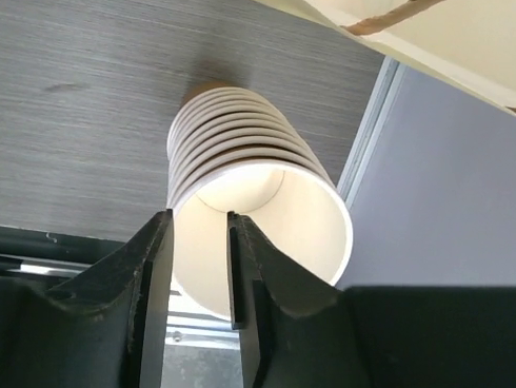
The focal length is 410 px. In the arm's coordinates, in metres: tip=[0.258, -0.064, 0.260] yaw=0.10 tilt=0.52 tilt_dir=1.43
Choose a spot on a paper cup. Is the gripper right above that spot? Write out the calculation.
Paper cup: at (240, 160)
Where the gripper would land: (191, 178)
Error right in the picture ≈ 0.021 m
Error up in the picture ≈ 0.010 m
Picture right, in the arm's axes = (cos(yaw), sin(yaw)) = (cos(0.10), sin(0.10)) = (0.995, 0.100)
Picture up, in the arm's axes = (-sin(yaw), cos(yaw)) = (-0.100, 0.995)
Move = error right × picture right + error up × picture up = 0.021 × (0.995, 0.100) + 0.010 × (-0.100, 0.995) = (0.020, 0.012) m
Target = tip + move = (0.258, -0.064) + (0.020, 0.012) = (0.278, -0.052) m
Length of the move = √(0.020² + 0.012²) = 0.023 m
Lined up (within 0.02 m)? 0.023 ≥ 0.02, so no
